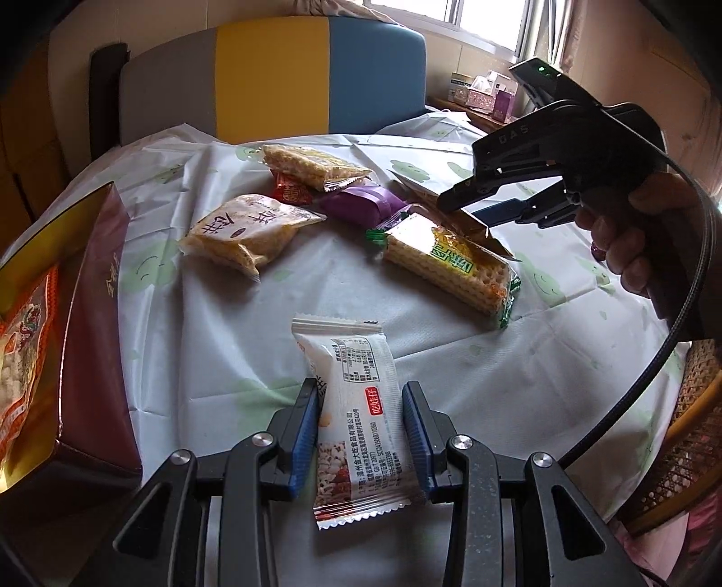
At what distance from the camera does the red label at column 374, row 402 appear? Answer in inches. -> The range from the camera to the red label at column 374, row 402 is 4 inches.
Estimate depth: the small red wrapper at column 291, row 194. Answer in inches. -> The small red wrapper at column 291, row 194 lies at roughly 9 inches from the camera.
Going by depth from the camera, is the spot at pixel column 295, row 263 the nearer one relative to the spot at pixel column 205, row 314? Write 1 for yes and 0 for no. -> 0
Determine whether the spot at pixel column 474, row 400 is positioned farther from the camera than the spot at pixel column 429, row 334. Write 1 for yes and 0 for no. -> 0
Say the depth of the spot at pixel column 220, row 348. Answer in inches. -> The camera depth at the spot at pixel column 220, row 348 is 5 inches.
